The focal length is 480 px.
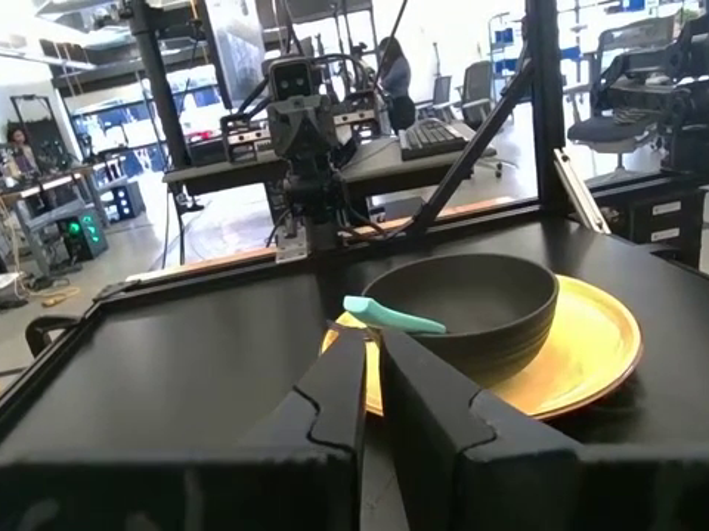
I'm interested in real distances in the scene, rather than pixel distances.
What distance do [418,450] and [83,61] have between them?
5.992m

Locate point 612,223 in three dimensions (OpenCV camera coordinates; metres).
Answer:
(0.409, -0.067, 0.779)

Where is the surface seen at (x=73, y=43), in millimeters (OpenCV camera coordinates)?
(-2905, -2292, 4761)

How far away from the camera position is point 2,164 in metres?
3.996

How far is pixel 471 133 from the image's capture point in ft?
3.818

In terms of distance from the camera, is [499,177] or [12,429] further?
[499,177]

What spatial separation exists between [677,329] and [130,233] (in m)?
5.375

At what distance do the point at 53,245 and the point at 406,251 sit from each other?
185.40 inches

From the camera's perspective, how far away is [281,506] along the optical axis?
0.035 m

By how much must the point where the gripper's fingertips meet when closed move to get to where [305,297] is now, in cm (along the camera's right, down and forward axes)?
(-7.1, 2.2, 52.7)

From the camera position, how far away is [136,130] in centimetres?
507.3

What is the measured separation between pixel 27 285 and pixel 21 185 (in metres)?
0.901

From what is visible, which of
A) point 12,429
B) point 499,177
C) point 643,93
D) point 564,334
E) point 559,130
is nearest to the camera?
point 564,334

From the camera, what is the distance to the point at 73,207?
4472 millimetres

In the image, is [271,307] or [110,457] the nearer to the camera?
[110,457]

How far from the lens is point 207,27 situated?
1.054 metres

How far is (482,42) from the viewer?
15.088ft

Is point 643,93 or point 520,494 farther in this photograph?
point 643,93

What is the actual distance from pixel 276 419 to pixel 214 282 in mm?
697

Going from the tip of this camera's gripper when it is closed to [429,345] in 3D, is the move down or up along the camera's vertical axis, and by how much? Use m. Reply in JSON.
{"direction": "down", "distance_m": 0.032}

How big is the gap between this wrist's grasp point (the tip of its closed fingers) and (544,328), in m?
0.255

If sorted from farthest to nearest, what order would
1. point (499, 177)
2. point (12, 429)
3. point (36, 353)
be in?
point (499, 177) → point (36, 353) → point (12, 429)

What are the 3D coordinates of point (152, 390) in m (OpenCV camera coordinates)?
(-0.209, 0.129, 0.481)

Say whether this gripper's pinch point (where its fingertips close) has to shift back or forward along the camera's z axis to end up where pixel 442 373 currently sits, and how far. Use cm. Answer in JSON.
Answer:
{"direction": "back", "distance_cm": 2.9}

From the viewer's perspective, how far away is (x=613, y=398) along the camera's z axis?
35.2 centimetres

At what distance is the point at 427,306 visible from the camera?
1.410 ft

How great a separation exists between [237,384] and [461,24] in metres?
4.909
